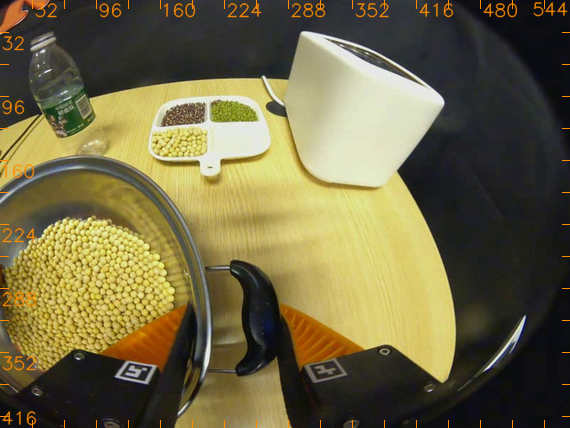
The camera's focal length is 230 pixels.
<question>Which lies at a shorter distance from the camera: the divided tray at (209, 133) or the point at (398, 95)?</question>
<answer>The point at (398, 95) is nearer.</answer>
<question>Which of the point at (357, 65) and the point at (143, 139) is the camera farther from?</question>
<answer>The point at (143, 139) lies farther out.</answer>
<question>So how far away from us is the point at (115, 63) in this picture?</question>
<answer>Roughly 0.282 meters from the viewpoint.</answer>
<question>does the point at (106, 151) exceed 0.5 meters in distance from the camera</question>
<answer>No.</answer>
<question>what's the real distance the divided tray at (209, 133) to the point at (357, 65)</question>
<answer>Around 0.184 meters.</answer>
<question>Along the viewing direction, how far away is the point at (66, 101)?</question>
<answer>Close to 0.120 meters.</answer>
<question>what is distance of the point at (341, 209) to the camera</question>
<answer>It's roughly 0.243 meters from the lens.</answer>
